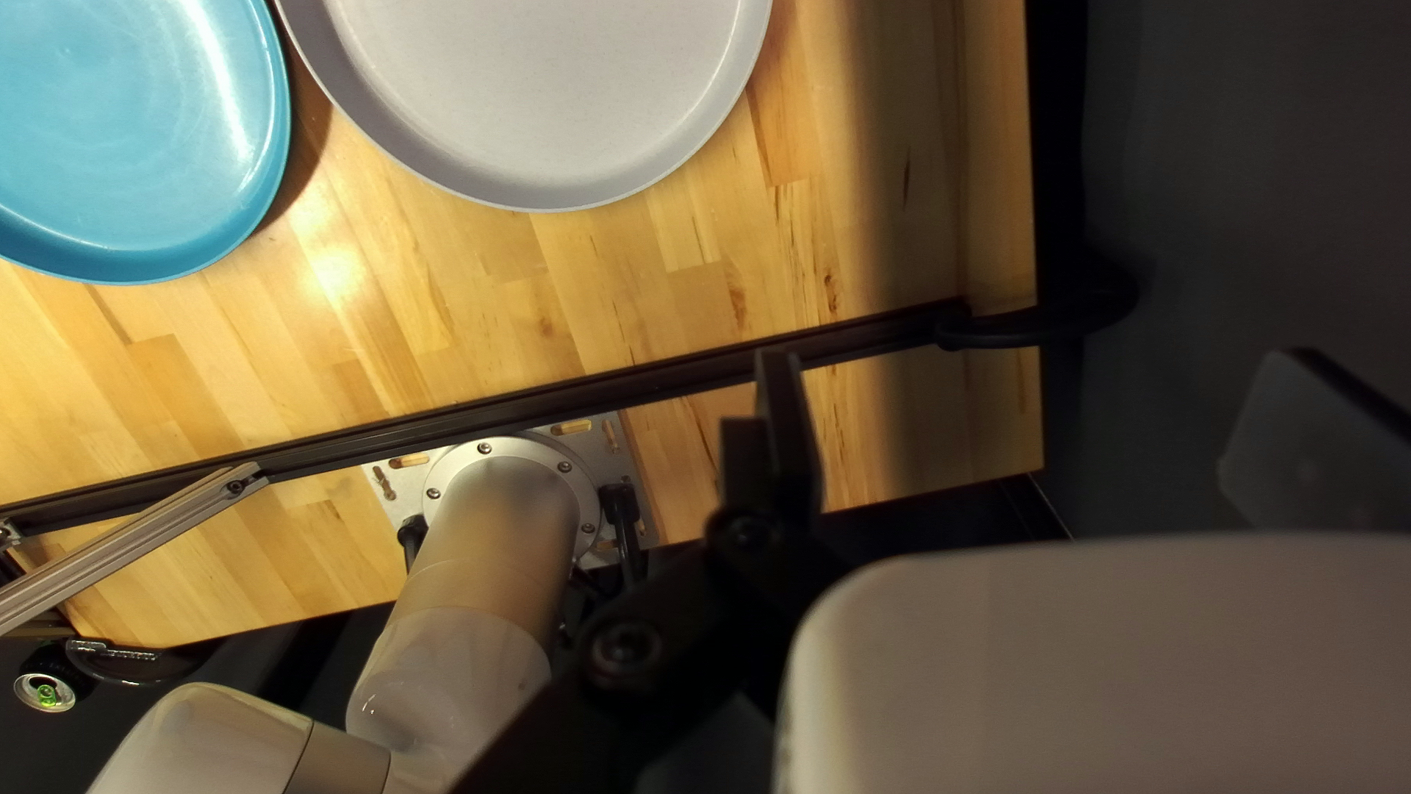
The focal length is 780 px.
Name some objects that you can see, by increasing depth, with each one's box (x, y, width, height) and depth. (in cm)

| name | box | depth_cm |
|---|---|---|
| light gray plate | [279, 0, 492, 212] | 43.3 |
| blue plate | [0, 0, 290, 284] | 44.0 |
| black metal rail | [0, 299, 963, 236] | 49.9 |

